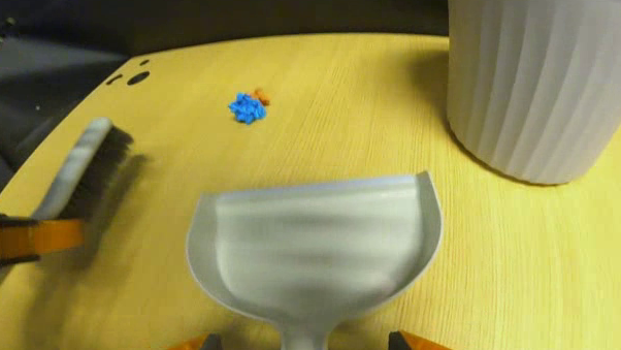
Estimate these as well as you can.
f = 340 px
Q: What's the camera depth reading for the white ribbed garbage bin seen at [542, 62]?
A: 17.5 centimeters, roughly.
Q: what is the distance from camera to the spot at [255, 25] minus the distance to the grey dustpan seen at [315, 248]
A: It's 29.2 centimeters deeper.
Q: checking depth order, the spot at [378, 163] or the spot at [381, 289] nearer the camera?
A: The spot at [381, 289] is nearer.
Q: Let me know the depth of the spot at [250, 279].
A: 24.4 centimeters, roughly.
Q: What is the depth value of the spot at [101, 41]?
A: Close to 57.6 centimeters.
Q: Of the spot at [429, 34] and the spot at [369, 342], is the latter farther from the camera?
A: Nope.
